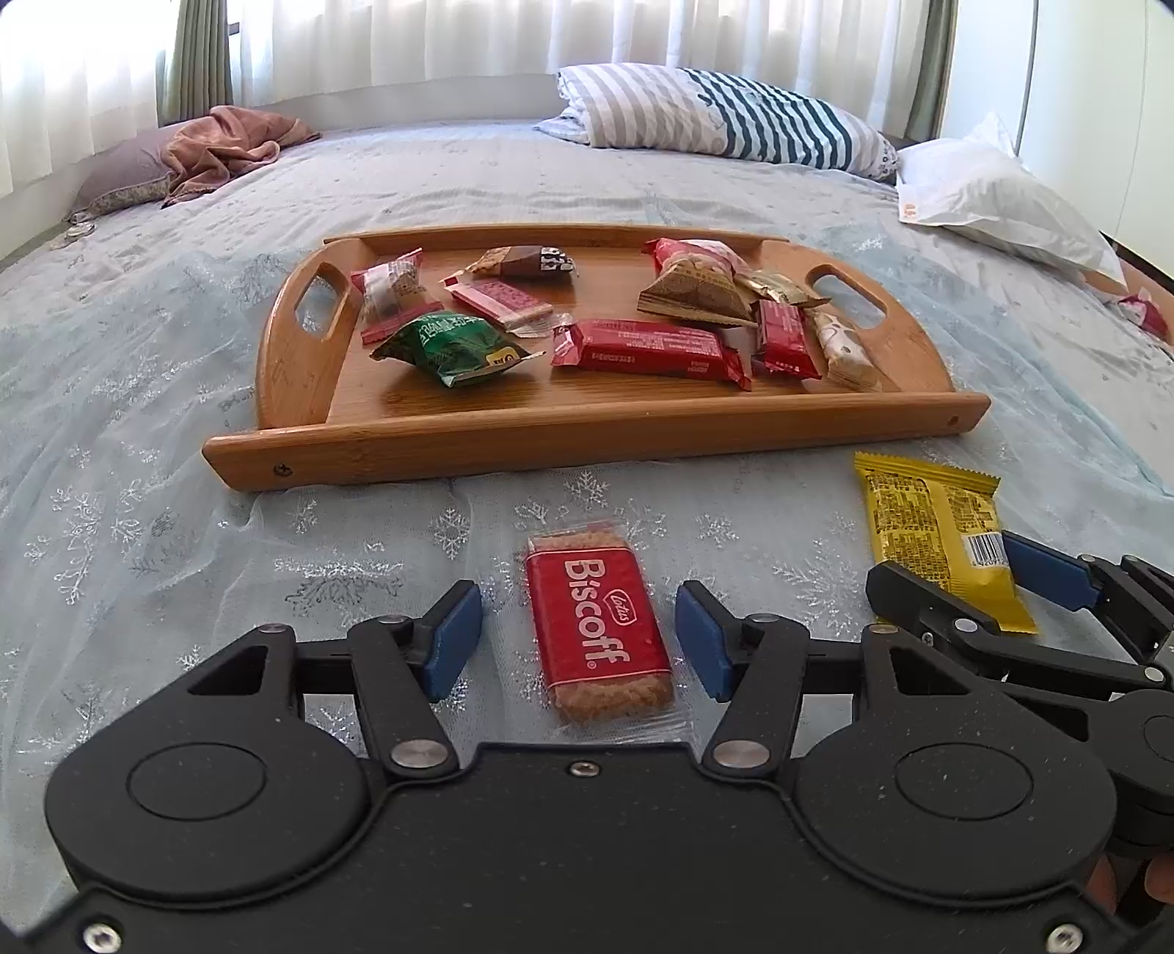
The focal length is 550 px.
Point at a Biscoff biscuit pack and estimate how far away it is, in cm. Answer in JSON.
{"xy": [599, 630], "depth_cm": 14.6}
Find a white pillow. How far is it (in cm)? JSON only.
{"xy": [999, 199], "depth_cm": 70.6}
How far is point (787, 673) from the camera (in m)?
0.08
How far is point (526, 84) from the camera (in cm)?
130.1
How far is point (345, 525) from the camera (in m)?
0.17
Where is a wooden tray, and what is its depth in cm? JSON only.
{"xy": [588, 441], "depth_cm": 20.4}
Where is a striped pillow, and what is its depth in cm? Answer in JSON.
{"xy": [727, 122], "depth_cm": 103.4}
